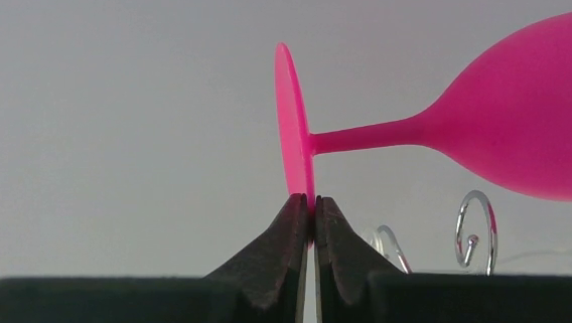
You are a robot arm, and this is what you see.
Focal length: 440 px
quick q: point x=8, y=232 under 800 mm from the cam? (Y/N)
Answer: Y
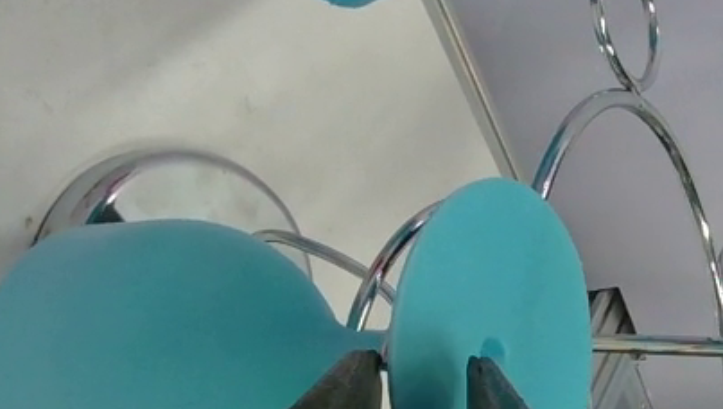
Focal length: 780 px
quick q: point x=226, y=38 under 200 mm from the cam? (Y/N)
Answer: N
